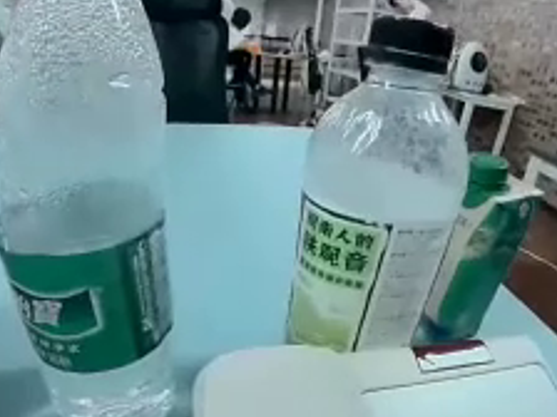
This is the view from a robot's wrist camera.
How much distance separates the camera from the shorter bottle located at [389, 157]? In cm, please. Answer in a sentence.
The shorter bottle located at [389, 157] appears at a camera distance of 12 cm.
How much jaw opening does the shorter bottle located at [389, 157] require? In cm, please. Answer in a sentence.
The real width of the shorter bottle located at [389, 157] is roughly 6 cm.
